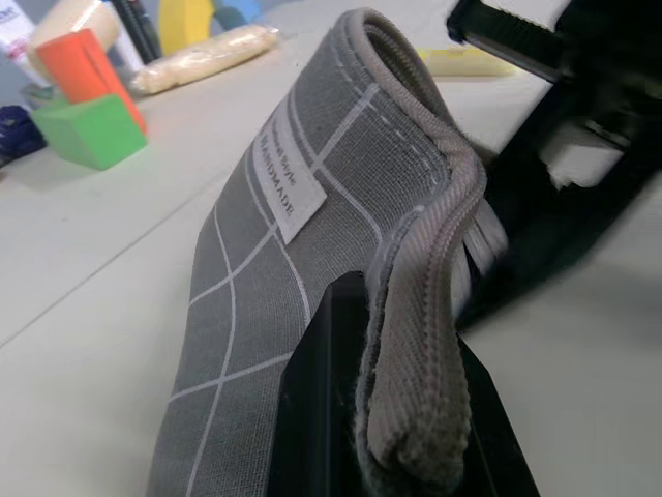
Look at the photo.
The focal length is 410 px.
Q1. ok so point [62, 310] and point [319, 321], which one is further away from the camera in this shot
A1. Point [62, 310].

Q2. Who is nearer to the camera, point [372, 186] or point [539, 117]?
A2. Point [372, 186].

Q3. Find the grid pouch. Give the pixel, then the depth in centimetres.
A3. [248, 310], 12.9 cm

